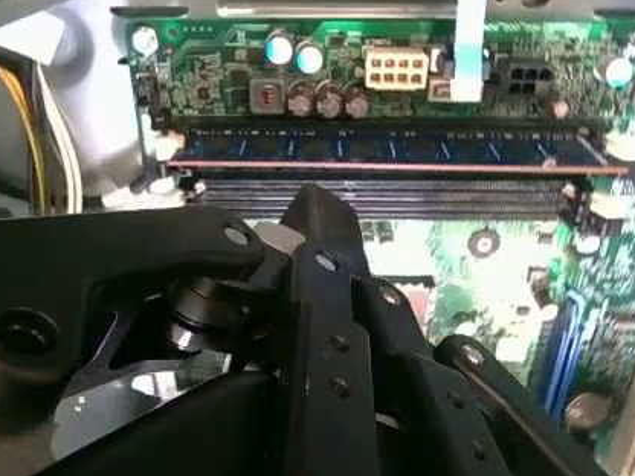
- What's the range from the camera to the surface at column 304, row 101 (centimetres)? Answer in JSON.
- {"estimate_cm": 18.7}
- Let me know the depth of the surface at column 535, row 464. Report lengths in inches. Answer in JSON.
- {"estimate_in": 3.9}
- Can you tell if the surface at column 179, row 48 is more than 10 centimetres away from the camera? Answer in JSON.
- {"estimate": true}
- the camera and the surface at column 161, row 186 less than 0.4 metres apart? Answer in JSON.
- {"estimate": true}
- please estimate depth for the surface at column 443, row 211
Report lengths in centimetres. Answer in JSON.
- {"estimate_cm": 21.5}
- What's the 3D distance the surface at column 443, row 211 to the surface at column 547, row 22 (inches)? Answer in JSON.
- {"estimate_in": 2.7}
